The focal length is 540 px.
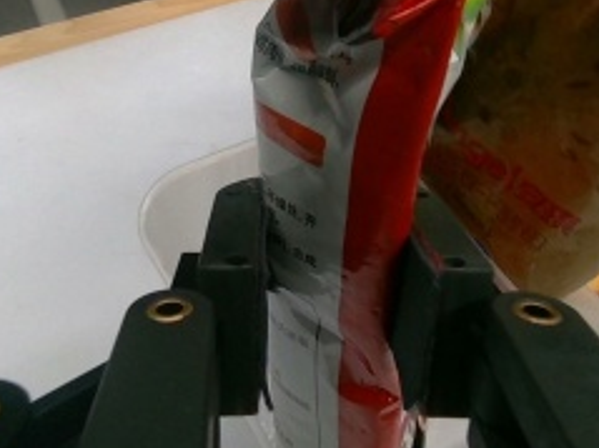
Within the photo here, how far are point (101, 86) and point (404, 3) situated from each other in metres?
0.30

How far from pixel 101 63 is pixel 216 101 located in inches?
3.23

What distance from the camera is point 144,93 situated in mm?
330

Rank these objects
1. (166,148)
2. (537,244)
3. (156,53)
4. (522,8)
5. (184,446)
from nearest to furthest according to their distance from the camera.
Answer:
1. (184,446)
2. (522,8)
3. (537,244)
4. (166,148)
5. (156,53)

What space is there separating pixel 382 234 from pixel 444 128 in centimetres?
12.4

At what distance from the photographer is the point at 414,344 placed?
8.6 cm

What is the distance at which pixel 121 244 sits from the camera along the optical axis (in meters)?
0.27

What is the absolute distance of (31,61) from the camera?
334 mm

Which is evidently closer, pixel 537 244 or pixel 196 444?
pixel 196 444

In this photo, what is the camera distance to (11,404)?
58 millimetres

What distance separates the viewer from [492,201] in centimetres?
19.5

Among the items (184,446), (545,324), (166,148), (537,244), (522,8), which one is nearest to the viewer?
(184,446)

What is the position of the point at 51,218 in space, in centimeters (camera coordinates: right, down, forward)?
(-12.9, -0.3, 27.3)

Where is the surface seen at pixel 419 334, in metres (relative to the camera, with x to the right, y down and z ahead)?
(0.018, 0.016, 0.084)

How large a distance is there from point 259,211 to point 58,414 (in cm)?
4.4

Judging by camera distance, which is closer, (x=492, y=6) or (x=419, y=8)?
(x=419, y=8)

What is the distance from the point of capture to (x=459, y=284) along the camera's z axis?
0.08m

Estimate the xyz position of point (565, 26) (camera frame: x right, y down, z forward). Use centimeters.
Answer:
(7.0, -5.3, 14.5)

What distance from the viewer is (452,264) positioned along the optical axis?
82mm

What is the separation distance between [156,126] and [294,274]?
24.7cm

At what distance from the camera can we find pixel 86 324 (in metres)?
0.24

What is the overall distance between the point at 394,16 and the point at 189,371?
49mm

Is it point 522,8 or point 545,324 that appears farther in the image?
point 522,8
